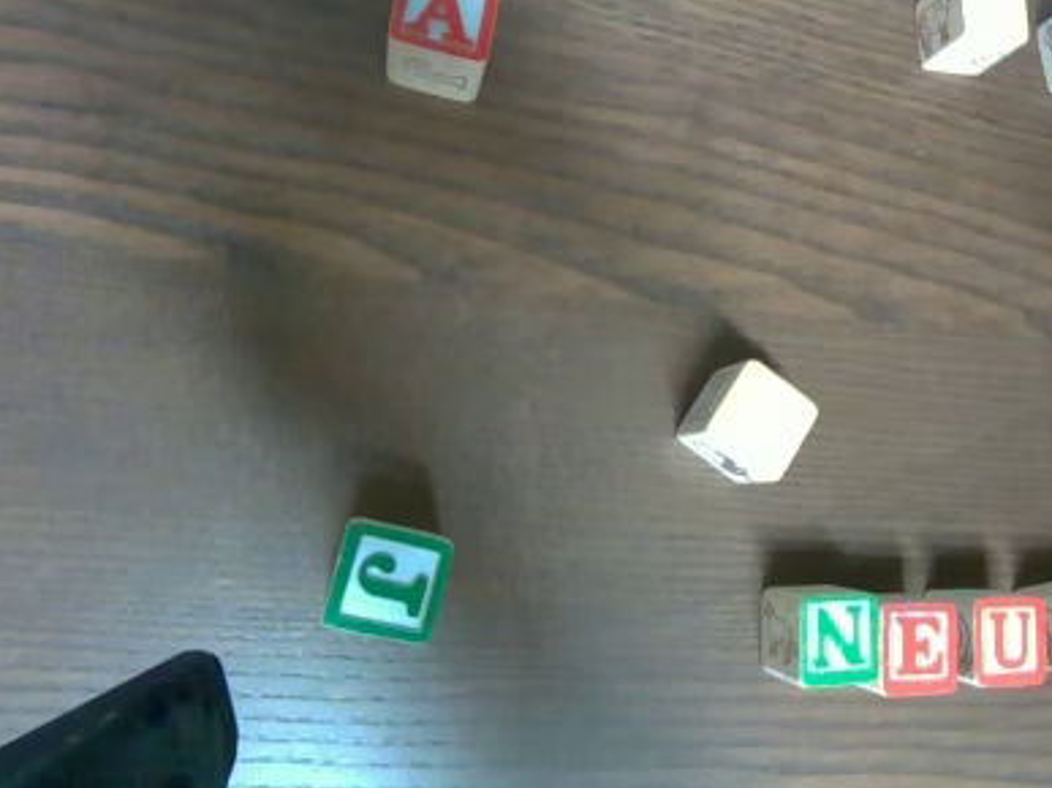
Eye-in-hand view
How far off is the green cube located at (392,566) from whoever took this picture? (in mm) Its depth is about 248mm.
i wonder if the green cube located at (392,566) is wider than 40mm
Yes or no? No.
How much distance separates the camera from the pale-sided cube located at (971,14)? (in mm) Roughly 334mm.
